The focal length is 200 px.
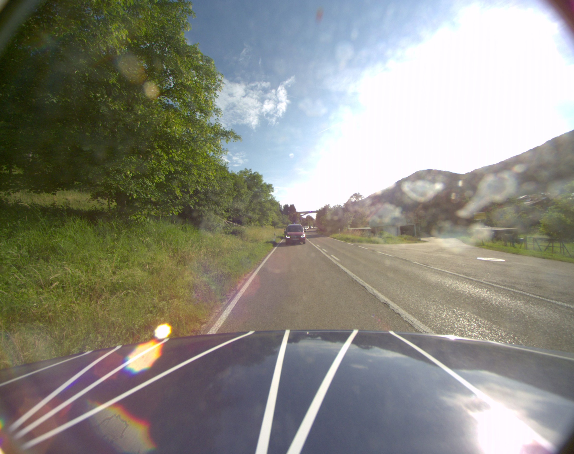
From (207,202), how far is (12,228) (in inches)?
350

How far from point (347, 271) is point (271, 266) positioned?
3158 mm

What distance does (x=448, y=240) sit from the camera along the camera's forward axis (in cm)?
2625

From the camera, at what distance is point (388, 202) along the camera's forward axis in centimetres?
4841

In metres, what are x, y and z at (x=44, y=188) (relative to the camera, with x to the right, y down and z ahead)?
(-7.92, -1.31, 6.56)

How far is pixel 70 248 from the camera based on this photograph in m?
5.08

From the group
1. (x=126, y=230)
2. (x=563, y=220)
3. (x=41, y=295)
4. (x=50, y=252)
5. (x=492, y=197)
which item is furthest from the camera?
(x=492, y=197)

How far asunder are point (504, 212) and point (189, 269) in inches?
2734

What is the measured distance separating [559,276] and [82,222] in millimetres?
16591

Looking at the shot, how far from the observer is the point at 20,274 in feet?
12.7

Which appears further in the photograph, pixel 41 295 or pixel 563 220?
pixel 563 220

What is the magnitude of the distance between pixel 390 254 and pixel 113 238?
12338mm

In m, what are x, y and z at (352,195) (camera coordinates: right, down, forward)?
(12.65, -6.69, 39.56)

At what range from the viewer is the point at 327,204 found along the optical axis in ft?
225

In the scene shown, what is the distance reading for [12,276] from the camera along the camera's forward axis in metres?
3.95

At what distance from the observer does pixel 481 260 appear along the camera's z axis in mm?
9553

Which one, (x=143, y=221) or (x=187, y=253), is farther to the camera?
(x=143, y=221)

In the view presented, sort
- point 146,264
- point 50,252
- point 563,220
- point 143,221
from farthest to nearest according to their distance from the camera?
point 563,220
point 143,221
point 146,264
point 50,252

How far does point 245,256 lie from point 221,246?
159cm

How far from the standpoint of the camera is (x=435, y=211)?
147ft

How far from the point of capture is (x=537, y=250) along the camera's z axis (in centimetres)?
1402

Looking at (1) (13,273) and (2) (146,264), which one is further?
(2) (146,264)

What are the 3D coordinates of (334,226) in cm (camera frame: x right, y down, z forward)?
(736, -50, 3227)
